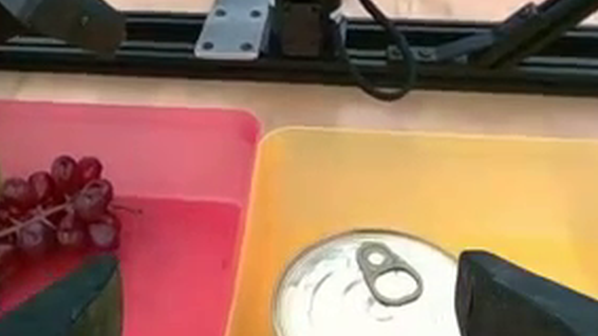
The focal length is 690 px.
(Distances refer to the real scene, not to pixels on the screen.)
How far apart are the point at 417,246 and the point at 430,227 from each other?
116 mm

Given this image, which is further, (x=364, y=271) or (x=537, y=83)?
(x=537, y=83)

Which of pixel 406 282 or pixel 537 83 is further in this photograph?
pixel 537 83

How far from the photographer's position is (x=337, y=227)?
41.6cm

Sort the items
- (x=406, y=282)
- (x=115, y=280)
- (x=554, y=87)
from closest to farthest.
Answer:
(x=115, y=280) < (x=406, y=282) < (x=554, y=87)

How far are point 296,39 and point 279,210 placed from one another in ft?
0.588

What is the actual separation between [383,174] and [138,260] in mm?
152

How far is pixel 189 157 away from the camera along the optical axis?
424mm

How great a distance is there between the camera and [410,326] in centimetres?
27.4

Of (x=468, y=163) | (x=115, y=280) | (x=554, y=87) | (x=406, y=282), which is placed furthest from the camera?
(x=554, y=87)

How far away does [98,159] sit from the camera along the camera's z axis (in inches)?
16.79

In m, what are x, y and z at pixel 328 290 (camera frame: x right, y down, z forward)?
(0.011, 0.051, 0.286)

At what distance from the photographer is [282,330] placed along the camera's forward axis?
0.270 meters

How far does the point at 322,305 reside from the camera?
0.280m

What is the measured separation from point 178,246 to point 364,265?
0.152m

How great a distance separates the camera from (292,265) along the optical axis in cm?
29.4

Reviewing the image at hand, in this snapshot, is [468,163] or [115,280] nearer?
[115,280]

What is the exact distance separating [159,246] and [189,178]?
49 millimetres

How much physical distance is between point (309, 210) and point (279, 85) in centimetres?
15.8

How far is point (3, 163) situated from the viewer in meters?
0.433

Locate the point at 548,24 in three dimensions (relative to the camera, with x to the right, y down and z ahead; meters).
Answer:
(0.173, -0.101, 0.498)

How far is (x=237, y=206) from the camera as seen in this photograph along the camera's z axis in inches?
17.19

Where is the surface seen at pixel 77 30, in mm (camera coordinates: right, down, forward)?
(-95, -58, 282)
